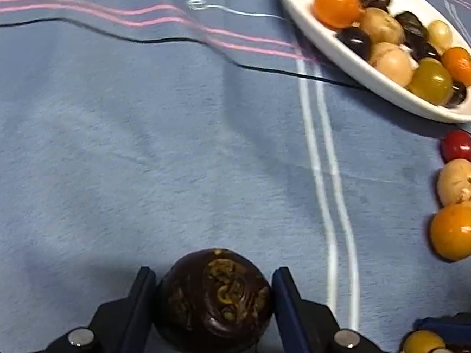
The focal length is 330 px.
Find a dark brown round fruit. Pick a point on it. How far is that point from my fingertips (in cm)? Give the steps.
Where the fingertips would meet: at (211, 276), depth: about 13.1 cm
Dark brown round fruit: at (213, 312), depth: about 10.2 cm
Forward = object depth - fingertip depth = 10.2 - 13.1 = -2.9 cm
Right of the fingertips: about 0.1 cm
Down from the fingertips: about 0.5 cm
Total distance = sqrt(forward^2 + right^2 + down^2) = sqrt((-2.9)^2 + 0.1^2 + 0.5^2) = 2.9 cm
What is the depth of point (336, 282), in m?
0.165
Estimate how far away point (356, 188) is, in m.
0.199
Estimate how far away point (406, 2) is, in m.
0.319
